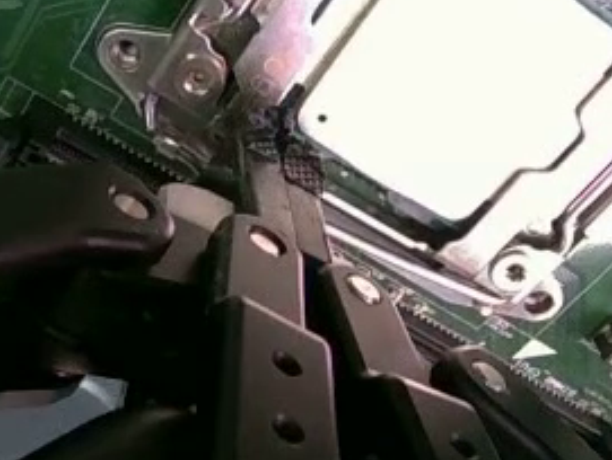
Q: How do the point at (x=382, y=253) and the point at (x=403, y=400) compare, which is closer to the camera?
A: The point at (x=403, y=400).
Q: I want to know how far the point at (x=382, y=253) is from the point at (x=190, y=445). (in m)
A: 0.093 metres.
Q: Checking: how far is the point at (x=256, y=120) from my camera right now, in m?
A: 0.153 metres.
Q: does the camera sit more than 0.1 metres from the point at (x=385, y=156)
A: Yep.
Q: what is distance of the point at (x=299, y=292) to the camera
(in m)
A: 0.114 metres.
